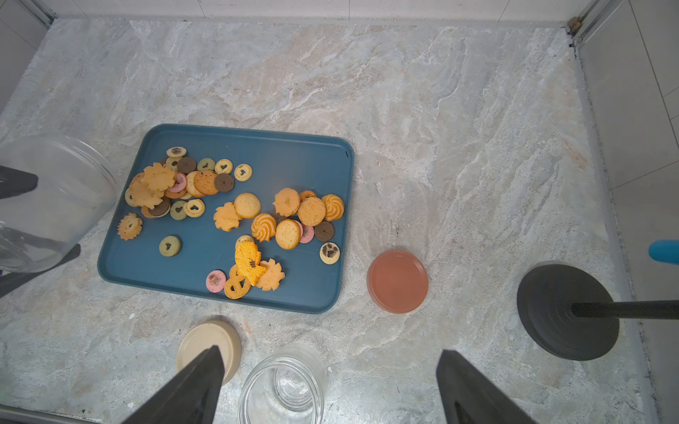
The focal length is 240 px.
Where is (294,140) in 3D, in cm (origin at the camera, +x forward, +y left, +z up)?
(42.2, 6.2, 14.0)

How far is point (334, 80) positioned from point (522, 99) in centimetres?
33.8

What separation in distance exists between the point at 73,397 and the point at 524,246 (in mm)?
678

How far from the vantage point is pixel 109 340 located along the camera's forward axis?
13.84 inches

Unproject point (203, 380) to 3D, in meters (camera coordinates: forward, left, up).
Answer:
(0.079, 0.042, -0.048)

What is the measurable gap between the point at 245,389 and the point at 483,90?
22.14 inches

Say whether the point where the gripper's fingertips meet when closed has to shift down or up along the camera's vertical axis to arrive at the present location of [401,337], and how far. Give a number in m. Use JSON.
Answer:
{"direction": "down", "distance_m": 0.094}

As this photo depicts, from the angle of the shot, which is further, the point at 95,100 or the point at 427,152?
the point at 95,100

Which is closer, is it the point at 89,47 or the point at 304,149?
the point at 304,149

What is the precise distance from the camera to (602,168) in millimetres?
374

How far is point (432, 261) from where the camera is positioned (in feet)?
1.161

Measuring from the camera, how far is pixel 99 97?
482mm

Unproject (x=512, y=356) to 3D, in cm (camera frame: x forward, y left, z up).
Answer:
(31.3, -24.3, -16.1)

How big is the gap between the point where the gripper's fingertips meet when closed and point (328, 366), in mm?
264

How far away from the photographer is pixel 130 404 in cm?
32.7

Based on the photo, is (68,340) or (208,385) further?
(68,340)

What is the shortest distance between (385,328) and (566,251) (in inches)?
11.16

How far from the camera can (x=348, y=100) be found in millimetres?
442

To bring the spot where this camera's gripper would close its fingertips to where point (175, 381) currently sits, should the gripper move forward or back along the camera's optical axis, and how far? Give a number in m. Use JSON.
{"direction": "back", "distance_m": 0.021}

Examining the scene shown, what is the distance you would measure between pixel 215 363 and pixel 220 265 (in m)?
0.307

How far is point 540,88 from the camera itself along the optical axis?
42.2 cm

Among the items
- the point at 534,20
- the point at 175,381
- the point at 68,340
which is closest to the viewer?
the point at 175,381

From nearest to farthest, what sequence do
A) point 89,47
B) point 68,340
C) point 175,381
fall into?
point 175,381 → point 68,340 → point 89,47

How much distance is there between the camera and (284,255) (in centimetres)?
36.6

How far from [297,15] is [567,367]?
2.400 ft

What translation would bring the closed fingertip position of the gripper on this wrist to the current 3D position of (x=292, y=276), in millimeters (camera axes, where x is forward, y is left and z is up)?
(262, 54, -22)

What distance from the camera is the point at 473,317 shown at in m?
0.329
